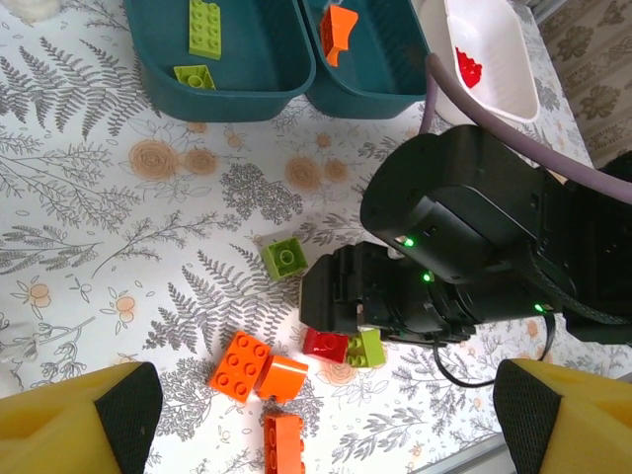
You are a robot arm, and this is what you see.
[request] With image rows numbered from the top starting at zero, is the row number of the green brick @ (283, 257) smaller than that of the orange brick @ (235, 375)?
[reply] Yes.
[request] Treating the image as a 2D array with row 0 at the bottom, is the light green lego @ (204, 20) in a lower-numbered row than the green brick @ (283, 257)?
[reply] No.
